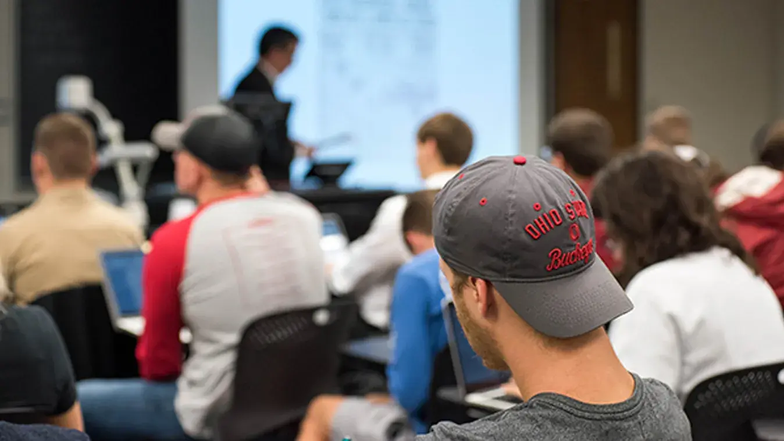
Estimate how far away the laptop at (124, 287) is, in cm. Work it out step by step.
Endpoints: (122, 250), (122, 317)
Actual size ~ 20.2 cm
Apparent size = 317 - 250 = 67 px
Focal length ~ 970 px
Distance = focal length * actual size / apparent size = 970 * 20.2 / 67 = 292.4 cm
